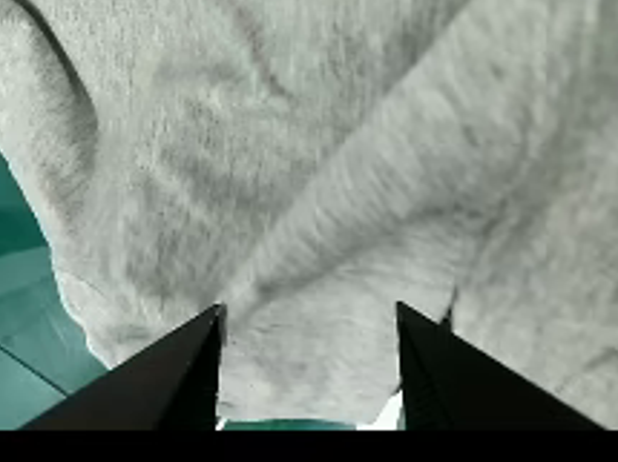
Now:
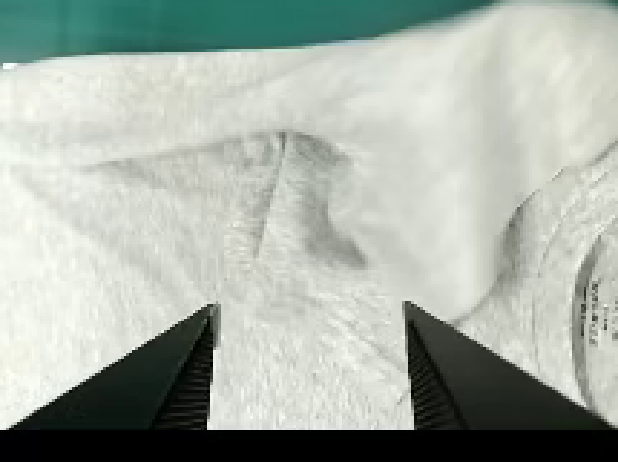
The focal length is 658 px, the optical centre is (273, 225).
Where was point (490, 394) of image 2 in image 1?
on the gripper
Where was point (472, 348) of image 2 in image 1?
on the gripper
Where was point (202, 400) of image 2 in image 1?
on the gripper
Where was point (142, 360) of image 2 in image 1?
on the gripper
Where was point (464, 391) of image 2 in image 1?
on the gripper
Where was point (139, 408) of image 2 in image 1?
on the gripper
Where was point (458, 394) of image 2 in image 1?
on the gripper
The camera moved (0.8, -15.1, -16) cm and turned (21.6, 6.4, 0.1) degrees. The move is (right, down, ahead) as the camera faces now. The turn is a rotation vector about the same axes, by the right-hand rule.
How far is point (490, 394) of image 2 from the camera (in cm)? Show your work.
In image 1: it moves with the camera, so can't triangulate
Estimated depth ≈ 11.3 cm
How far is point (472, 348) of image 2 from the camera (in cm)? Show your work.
In image 1: it moves with the camera, so can't triangulate
Estimated depth ≈ 13.4 cm
